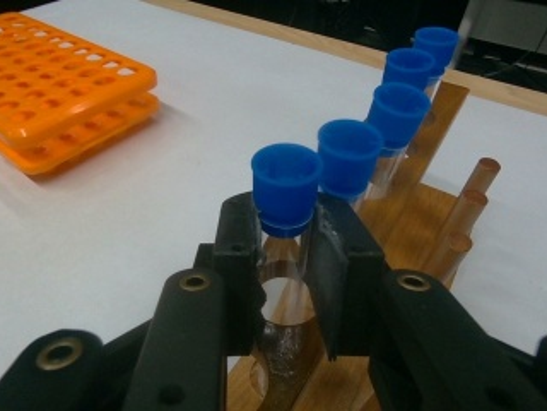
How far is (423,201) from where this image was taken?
0.792 ft

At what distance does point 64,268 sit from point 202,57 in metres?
0.304

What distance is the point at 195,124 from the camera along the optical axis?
0.326 meters

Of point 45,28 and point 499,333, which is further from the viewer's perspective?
point 45,28

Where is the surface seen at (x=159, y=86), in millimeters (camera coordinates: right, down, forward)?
(-118, -123, 375)

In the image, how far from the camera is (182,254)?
0.731ft

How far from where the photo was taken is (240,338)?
8.2 centimetres

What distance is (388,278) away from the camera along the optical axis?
73mm

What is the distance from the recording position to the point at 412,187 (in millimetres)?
147

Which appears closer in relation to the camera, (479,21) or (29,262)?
(29,262)

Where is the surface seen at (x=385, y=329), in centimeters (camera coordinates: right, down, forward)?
(2.1, 2.4, 7.3)

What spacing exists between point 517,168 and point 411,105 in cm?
23.7

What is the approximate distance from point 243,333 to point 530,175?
0.958 ft

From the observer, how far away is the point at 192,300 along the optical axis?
0.064m

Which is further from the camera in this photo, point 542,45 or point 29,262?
point 542,45

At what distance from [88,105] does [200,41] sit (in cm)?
24.8

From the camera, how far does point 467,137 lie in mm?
324

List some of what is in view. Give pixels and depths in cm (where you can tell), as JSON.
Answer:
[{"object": "wooden rack", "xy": [431, 220], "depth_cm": 23.1}, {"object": "others", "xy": [395, 108]}]
